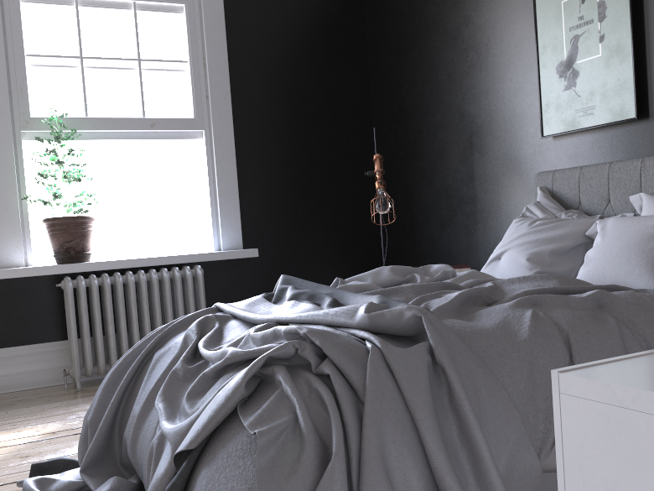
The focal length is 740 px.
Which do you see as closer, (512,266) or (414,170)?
(512,266)

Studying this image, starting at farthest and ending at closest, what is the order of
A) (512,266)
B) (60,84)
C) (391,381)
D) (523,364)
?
(60,84) → (512,266) → (523,364) → (391,381)

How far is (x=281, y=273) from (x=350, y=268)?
2.21 ft

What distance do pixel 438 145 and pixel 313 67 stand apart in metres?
1.45

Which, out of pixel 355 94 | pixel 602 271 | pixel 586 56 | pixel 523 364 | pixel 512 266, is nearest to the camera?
pixel 523 364

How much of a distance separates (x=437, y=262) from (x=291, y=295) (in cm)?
304

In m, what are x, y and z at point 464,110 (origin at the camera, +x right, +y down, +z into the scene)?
(1.04, -1.02, 5.63)

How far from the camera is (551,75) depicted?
185 inches

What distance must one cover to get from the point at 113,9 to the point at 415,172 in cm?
271

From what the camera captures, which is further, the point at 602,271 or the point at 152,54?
the point at 152,54

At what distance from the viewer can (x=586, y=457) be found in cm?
66

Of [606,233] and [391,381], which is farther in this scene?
[606,233]

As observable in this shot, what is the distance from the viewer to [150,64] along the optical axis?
598 cm

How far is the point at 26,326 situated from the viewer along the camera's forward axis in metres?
5.65

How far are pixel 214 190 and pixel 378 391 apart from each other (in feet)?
14.1

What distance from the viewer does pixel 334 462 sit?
1.91 m

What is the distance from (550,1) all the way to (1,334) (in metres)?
4.48

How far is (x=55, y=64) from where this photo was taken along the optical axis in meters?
5.68

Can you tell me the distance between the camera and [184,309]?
5.96m

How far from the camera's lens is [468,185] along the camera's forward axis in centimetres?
565

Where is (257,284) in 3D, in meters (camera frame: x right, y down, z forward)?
(-0.59, 0.34, 6.42)

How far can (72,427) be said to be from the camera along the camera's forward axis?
14.2 feet

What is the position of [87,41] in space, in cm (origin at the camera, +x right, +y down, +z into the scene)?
(-181, -155, 578)
